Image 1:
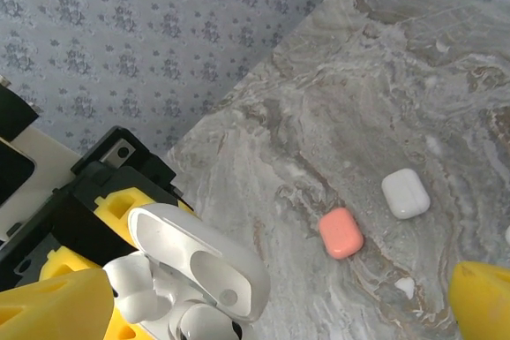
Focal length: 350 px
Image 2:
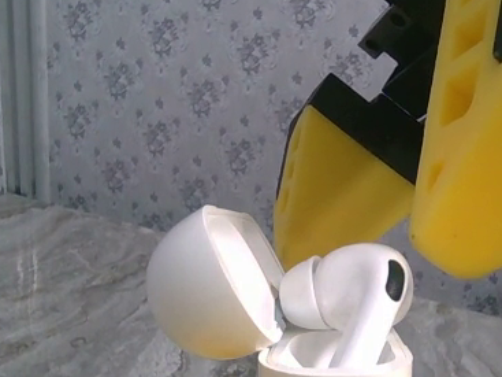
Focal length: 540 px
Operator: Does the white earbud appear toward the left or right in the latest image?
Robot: right
